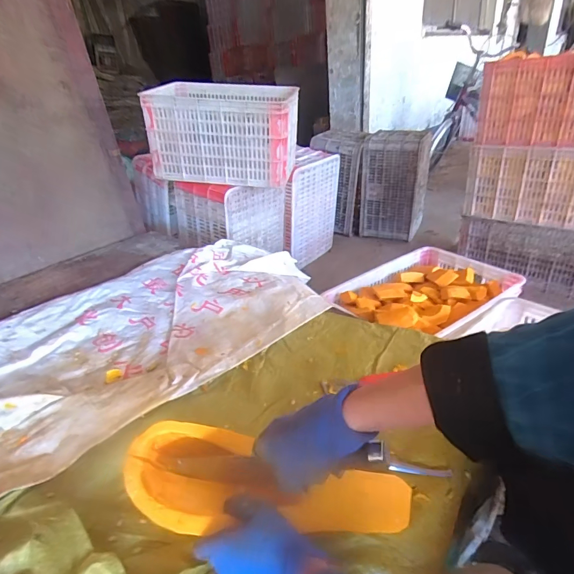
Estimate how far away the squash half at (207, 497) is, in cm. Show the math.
Endpoints: (122, 468), (411, 515)
True span: about 37.6 cm
Apparent span = sqrt((411 - 122)^2 + (515 - 468)^2) = 293 px
Focal length: about 380 px
Distance = focal length * true span / apparent span = 380 * 37.6 / 293 = 48.8 cm
